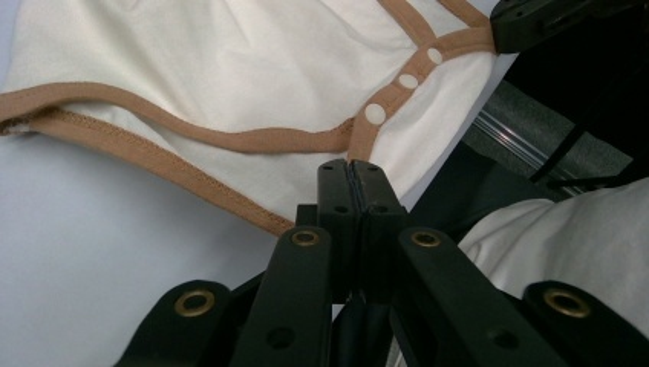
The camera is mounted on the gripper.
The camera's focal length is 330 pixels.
Query: Can you tell how far the point at (20,167) is from the camera? (Unit: centimeters)
Result: 12.0 centimeters.
Query: the point at (421,20) further than 30 centimeters from cam
Answer yes or no.
Result: No.
Query: Between the point at (470,38) and the point at (542,116), how far is it? (Unit: centimeters)
Result: 101.5 centimeters.
Query: depth of the point at (190,317)
(Unit: centimeters)
Result: 5.5 centimeters.
Query: camera to the point at (314,43) longer than camera to the point at (222,237)? Answer yes or no.
Result: Yes.
Query: Check which of the point at (470,38) and the point at (542,116) is farther from the camera.
Result: The point at (542,116).
